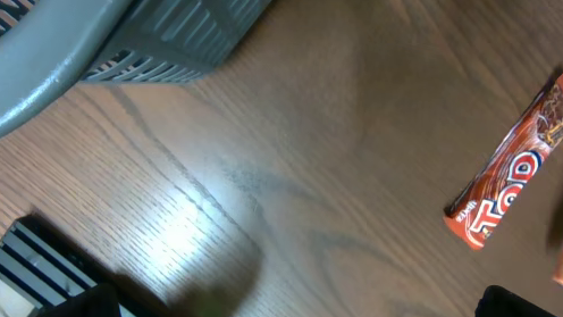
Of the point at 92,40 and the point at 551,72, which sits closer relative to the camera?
the point at 92,40

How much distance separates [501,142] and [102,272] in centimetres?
43.1

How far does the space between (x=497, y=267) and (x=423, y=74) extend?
0.213 m

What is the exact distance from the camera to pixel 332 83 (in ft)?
1.191

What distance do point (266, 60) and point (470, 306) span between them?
329 millimetres

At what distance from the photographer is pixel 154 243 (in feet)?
1.261

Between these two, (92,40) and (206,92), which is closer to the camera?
(92,40)

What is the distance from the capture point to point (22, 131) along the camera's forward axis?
1.258 ft

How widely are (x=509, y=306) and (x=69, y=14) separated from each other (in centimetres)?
12.5

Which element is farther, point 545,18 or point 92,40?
point 545,18

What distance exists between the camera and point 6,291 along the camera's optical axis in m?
0.388

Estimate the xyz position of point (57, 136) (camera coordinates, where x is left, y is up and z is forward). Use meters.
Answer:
(0.227, 0.021, 0.382)

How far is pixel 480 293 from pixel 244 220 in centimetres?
25.8

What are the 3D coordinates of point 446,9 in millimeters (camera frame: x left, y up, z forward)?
(-159, 143, 353)

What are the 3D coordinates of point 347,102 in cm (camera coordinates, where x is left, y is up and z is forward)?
(-6.6, 5.4, 36.4)

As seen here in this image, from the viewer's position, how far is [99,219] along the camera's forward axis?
1.266 feet

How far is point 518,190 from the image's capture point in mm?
332

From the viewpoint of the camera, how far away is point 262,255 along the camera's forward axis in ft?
1.243

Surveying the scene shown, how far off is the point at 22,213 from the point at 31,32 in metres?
0.370

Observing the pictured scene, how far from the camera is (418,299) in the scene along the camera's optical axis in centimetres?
37.3

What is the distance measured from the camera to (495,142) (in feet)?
1.176
